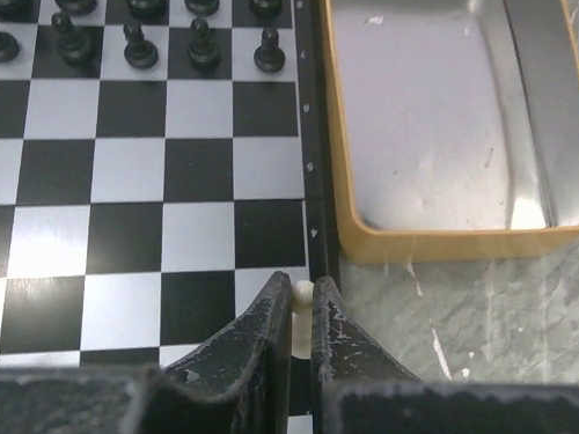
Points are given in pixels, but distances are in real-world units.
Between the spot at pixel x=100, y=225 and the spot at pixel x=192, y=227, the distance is 4.0 centimetres.
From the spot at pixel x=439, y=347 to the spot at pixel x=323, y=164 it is 10.3 centimetres.
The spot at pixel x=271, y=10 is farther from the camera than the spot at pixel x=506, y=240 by 5.6 centimetres.
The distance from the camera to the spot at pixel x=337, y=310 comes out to 11.3 centimetres.
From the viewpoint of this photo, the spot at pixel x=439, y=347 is 23.2 centimetres away.
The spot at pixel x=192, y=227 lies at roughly 22.7 centimetres from the camera.
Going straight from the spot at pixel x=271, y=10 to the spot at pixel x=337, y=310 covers 20.1 centimetres.
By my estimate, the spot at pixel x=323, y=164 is 24.2 centimetres from the camera.
